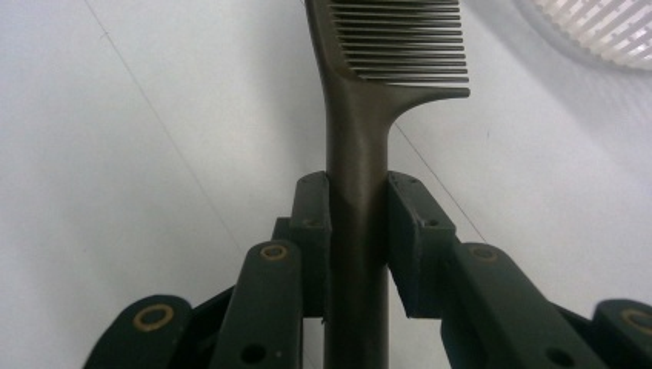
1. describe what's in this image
A dark two-jaw gripper is holding a dark comb by its handle over a pale surface with thin lines, with part of a white slotted object in the top right corner.
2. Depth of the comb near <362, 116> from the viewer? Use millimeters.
86
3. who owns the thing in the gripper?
The photo doesn't show who owns it, so I can't tell.
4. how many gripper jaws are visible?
There are two gripper jaws visible.
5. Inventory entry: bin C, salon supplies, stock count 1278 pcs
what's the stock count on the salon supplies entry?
The stock count is 1278 pcs.
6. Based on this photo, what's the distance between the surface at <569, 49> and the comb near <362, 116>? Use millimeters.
153
